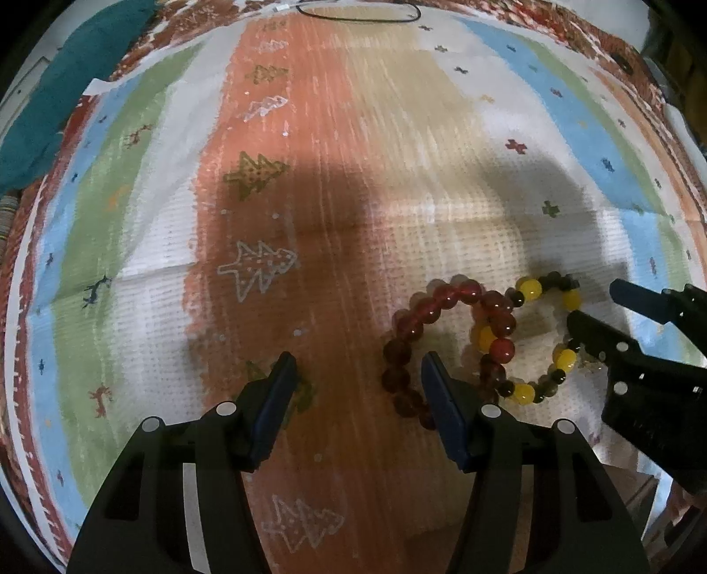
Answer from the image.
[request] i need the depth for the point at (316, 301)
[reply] Depth: 132 millimeters.
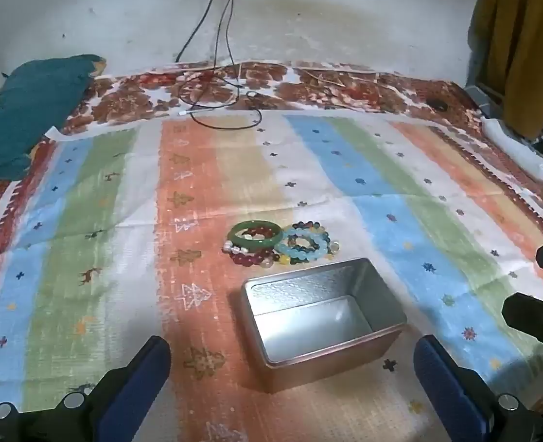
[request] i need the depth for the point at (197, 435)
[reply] Depth: 205 millimeters.
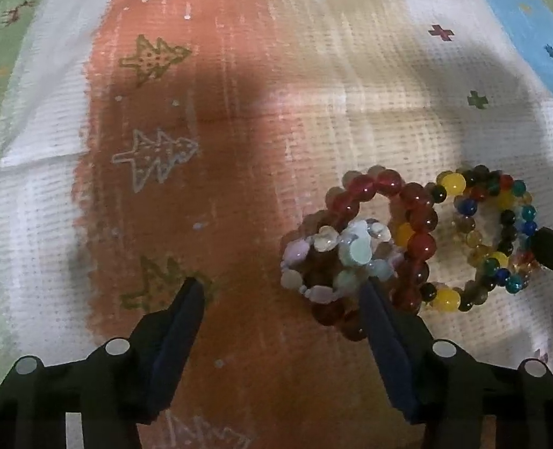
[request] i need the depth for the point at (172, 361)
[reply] Depth: 82 millimeters.
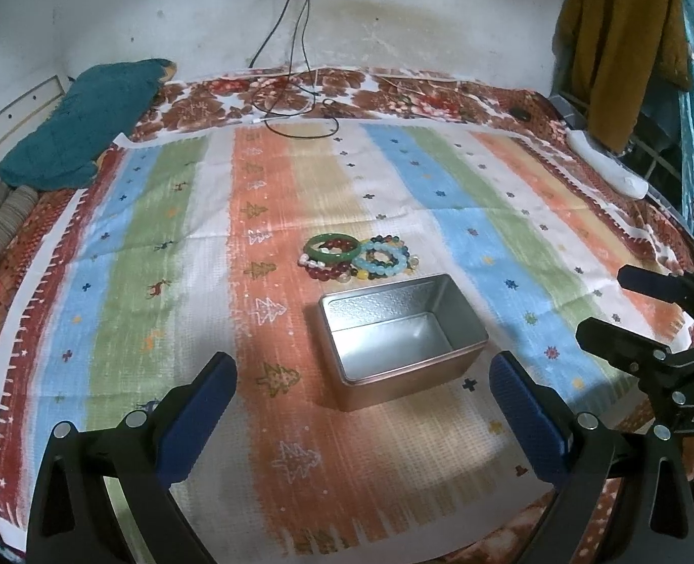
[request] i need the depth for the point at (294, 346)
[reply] Depth: 312 millimeters.
